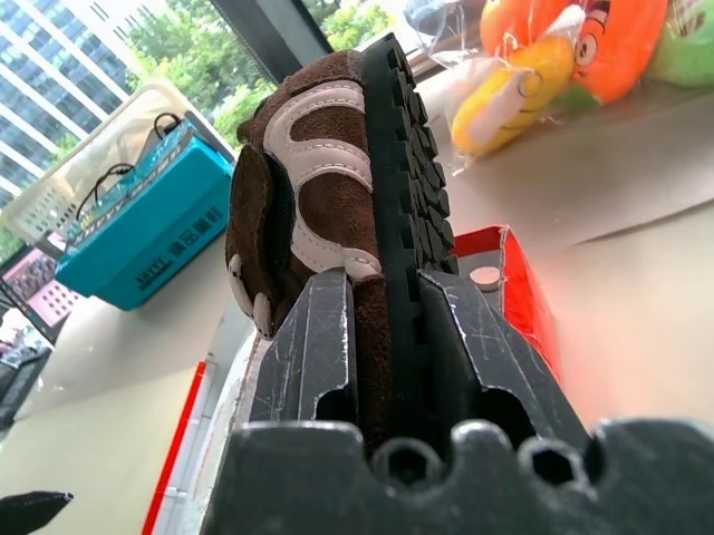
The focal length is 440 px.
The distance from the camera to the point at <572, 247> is 0.237m.
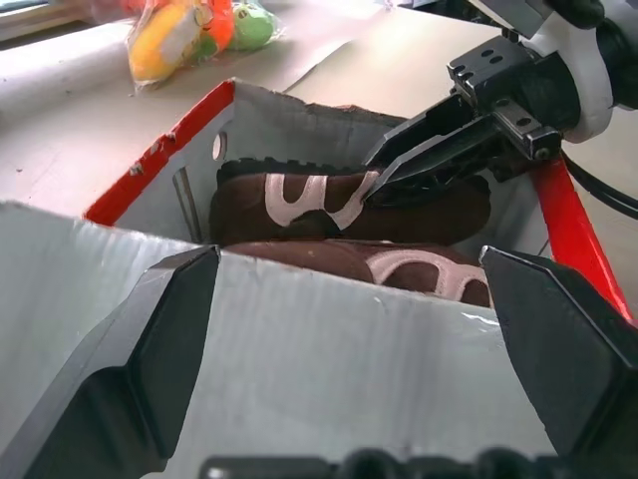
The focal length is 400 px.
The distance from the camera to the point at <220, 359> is 0.108m.
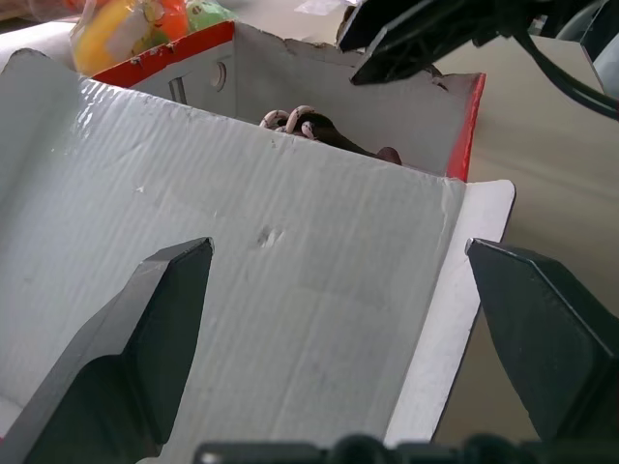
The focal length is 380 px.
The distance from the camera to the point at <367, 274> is 0.133m.
